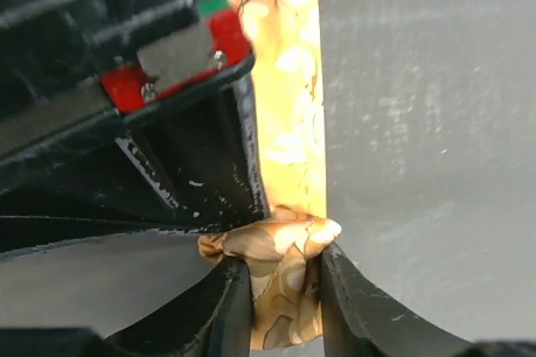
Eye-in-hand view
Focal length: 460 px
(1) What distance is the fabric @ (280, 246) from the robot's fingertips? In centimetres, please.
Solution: 1.5
